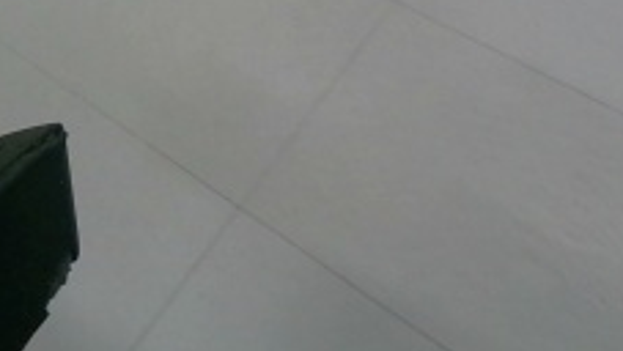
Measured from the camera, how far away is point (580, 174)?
18.6 centimetres

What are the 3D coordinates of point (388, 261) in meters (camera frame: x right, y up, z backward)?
(0.023, -0.026, -0.183)

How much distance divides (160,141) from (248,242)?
4.7 centimetres

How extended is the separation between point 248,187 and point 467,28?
0.094m

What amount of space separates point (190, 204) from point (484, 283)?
9.3 centimetres

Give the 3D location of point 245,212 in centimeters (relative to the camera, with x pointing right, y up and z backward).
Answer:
(-2.1, -1.1, -19.2)

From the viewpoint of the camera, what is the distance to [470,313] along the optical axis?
176 millimetres

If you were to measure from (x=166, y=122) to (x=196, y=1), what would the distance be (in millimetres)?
50

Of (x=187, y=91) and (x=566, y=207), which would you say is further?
(x=187, y=91)

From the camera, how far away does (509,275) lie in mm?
178

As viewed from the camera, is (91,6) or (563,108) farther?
(91,6)

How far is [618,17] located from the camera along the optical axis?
20.1cm

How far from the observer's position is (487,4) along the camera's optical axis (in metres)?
0.208

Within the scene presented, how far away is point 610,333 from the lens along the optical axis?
0.560 ft

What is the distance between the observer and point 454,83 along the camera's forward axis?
0.199m

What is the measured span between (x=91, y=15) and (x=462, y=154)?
146 mm

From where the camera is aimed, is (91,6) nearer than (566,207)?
No

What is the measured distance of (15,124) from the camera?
0.210 metres

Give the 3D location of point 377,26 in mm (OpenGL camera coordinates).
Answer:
(23, 53, -209)

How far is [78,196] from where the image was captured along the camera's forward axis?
0.653 feet

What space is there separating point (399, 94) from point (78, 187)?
11.2 cm
